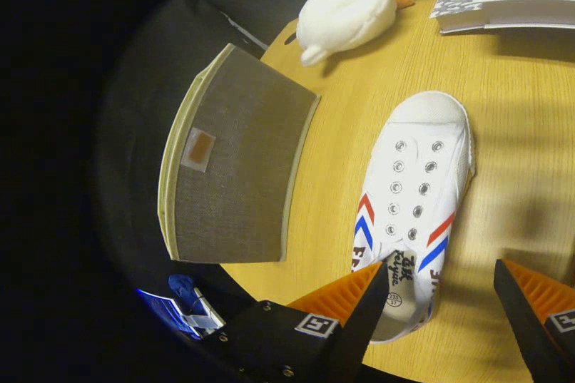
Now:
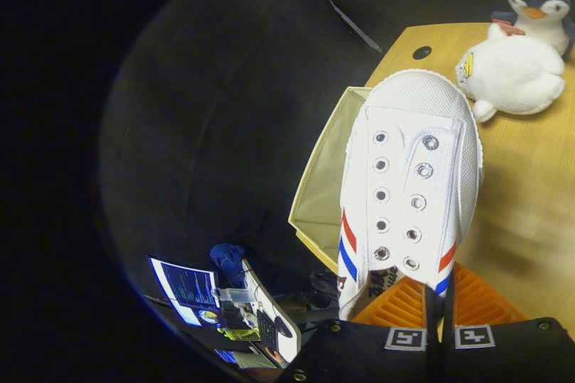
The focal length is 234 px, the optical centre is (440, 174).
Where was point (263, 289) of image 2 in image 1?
[215, 313]
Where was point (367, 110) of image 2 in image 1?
moved
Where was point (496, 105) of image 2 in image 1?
[323, 44]
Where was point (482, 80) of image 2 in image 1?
[307, 26]
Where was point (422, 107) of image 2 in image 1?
moved
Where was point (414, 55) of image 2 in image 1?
[286, 41]
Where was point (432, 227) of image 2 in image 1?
moved
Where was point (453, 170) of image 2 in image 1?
moved
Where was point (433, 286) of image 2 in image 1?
moved
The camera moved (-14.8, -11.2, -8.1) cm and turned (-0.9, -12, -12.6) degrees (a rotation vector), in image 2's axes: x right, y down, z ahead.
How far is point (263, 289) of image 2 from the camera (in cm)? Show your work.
Match in image 1: (215, 313)
Lens distortion: too large to triangulate
Estimated depth ≈ 61.3 cm
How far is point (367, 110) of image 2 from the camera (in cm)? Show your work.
Match in image 1: it moved, so can't triangulate
Estimated depth ≈ 11.6 cm
